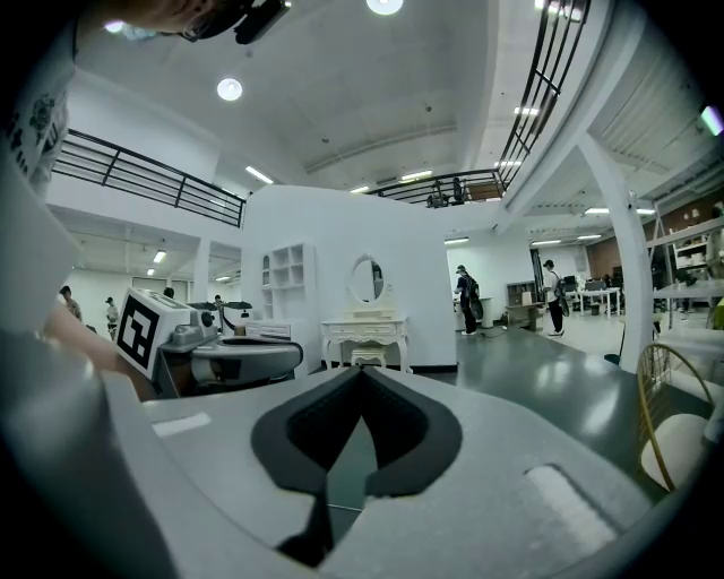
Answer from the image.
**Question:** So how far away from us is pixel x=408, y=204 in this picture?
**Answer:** 2.07 m.

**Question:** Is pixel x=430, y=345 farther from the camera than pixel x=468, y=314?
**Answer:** No.

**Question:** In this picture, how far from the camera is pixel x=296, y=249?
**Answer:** 2.45 m.

